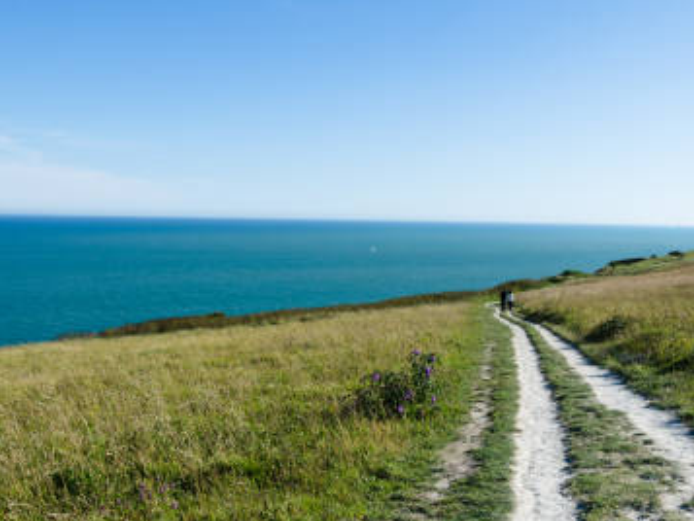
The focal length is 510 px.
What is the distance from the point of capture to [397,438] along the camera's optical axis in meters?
9.94

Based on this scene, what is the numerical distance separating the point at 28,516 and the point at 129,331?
5052 cm

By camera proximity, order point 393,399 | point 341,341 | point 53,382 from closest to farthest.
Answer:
point 393,399 → point 53,382 → point 341,341

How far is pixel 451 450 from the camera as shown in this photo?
9445mm

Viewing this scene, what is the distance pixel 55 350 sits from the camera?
1326 inches

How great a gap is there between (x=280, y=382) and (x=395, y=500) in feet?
27.4

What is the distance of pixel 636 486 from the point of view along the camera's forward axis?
23.8 feet

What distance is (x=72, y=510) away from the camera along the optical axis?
8.07 m

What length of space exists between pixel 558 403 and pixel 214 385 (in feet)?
30.0

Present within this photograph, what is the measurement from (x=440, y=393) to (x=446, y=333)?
1080 centimetres

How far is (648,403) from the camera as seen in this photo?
11544 mm

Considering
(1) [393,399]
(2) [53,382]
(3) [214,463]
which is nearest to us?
(3) [214,463]

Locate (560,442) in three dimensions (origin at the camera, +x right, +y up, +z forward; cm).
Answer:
(397, -333, 943)

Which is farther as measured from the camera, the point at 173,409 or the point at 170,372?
the point at 170,372

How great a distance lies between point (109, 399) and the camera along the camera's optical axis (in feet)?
46.2

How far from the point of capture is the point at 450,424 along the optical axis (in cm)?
1084

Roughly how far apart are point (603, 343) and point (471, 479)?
13875 millimetres

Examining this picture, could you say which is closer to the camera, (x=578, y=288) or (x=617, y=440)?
(x=617, y=440)

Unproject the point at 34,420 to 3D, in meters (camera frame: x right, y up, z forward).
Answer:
(-7.13, -3.65, 12.84)

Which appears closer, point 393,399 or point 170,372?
point 393,399

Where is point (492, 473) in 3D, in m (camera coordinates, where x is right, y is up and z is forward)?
(2.30, -3.28, 8.08)

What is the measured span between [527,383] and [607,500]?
24.5 ft

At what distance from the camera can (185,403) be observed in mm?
12891
